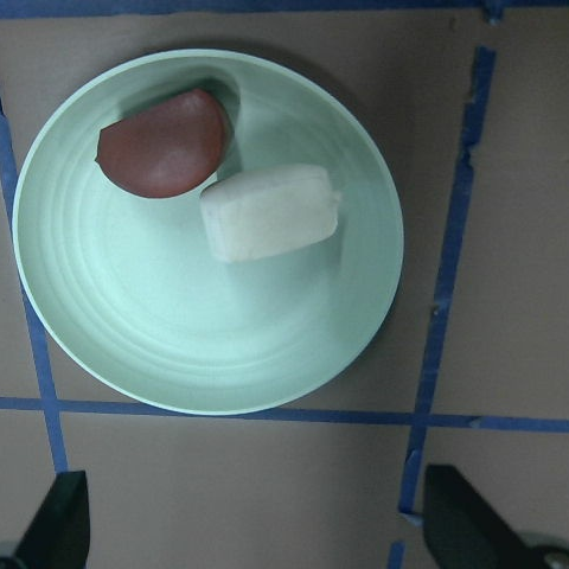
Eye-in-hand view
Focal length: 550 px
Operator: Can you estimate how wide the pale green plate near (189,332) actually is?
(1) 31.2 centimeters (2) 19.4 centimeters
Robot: (2)
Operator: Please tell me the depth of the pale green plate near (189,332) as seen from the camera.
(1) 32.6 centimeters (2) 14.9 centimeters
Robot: (1)
